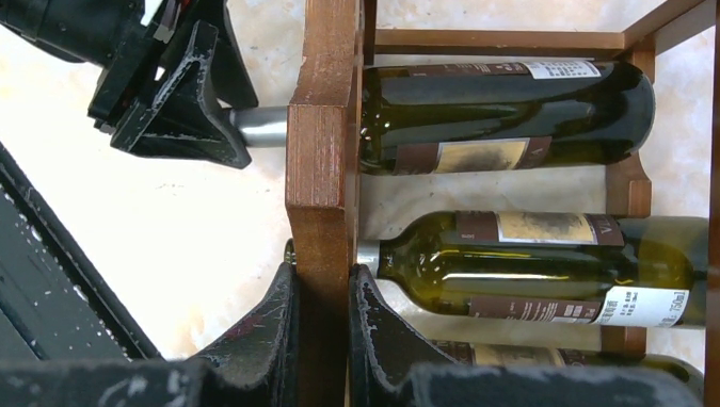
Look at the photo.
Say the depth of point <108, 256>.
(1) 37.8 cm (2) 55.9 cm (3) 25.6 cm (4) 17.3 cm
(1) 37.8 cm
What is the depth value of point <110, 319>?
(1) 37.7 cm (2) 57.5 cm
(1) 37.7 cm
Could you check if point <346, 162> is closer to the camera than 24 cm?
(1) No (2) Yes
(2) Yes
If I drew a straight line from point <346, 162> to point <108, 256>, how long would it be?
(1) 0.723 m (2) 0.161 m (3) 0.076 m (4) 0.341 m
(4) 0.341 m
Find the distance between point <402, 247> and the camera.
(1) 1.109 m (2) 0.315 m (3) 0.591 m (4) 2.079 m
(2) 0.315 m
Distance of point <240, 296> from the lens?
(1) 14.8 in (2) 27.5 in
(1) 14.8 in
